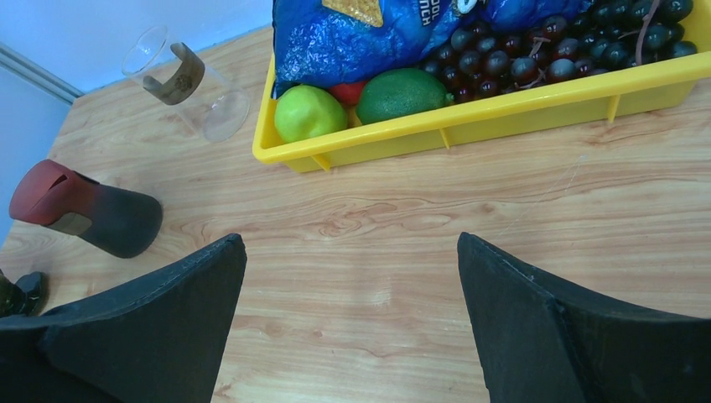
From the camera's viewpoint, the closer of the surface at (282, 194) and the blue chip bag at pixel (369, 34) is the blue chip bag at pixel (369, 34).
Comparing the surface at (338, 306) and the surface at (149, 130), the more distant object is the surface at (149, 130).
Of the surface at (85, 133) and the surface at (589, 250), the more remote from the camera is the surface at (85, 133).
